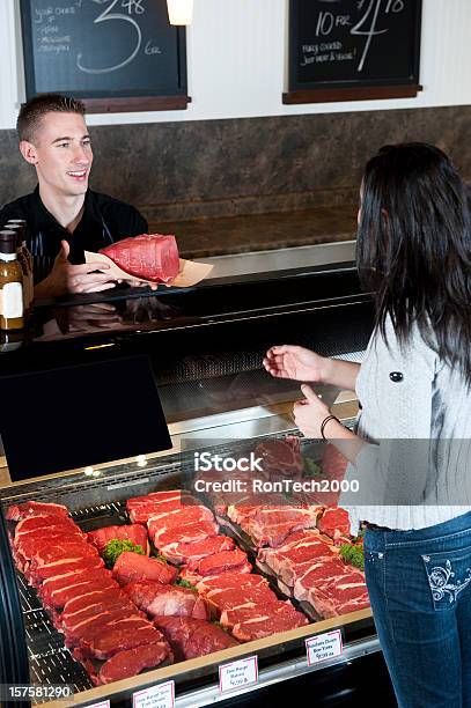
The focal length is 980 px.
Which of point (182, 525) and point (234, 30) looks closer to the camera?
point (182, 525)

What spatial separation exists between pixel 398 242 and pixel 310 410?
1.49ft

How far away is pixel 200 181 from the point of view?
5352 millimetres

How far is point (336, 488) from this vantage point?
268cm

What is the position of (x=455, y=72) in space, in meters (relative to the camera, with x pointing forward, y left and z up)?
(5.82, -1.30, 1.67)

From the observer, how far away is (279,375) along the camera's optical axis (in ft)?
7.64

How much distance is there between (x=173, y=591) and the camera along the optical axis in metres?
2.40

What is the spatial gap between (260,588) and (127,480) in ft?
1.40

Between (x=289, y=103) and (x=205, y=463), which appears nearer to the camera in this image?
(x=205, y=463)

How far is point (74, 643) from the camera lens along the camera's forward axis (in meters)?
2.21

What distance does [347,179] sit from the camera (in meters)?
5.77

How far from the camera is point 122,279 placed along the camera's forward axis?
2.35 meters

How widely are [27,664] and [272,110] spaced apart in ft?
13.0

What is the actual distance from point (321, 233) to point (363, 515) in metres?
3.32

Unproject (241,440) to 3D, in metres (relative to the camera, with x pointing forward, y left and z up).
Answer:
(2.48, -0.01, -0.22)

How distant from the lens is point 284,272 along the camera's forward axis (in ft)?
8.20

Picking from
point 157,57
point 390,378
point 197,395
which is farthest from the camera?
point 157,57

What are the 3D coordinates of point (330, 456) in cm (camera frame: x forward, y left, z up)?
(257, -25, -27)

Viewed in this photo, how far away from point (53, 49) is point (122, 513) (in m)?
2.96

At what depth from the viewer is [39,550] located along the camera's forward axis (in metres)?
2.39

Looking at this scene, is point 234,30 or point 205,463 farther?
point 234,30

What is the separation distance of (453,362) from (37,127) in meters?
1.80

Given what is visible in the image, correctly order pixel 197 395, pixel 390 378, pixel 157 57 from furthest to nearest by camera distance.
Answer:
pixel 157 57 → pixel 197 395 → pixel 390 378
